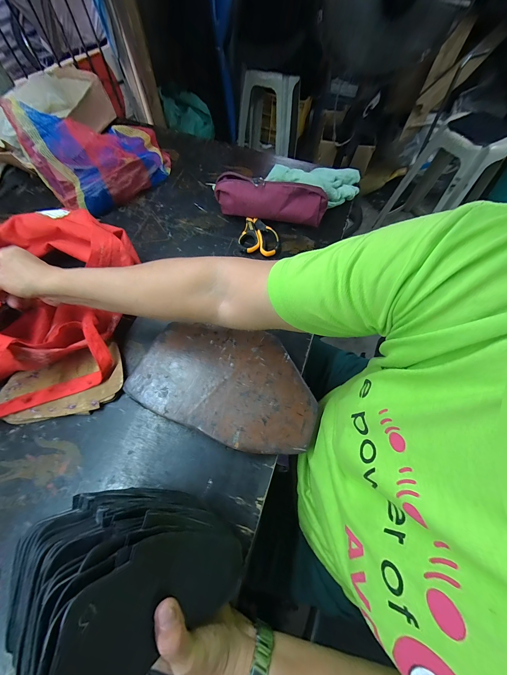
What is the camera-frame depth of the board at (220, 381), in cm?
38.9
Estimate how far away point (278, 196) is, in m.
0.50
